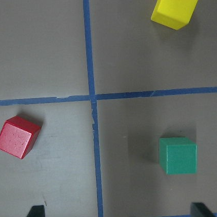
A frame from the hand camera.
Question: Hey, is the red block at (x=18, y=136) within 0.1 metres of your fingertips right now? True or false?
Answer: False

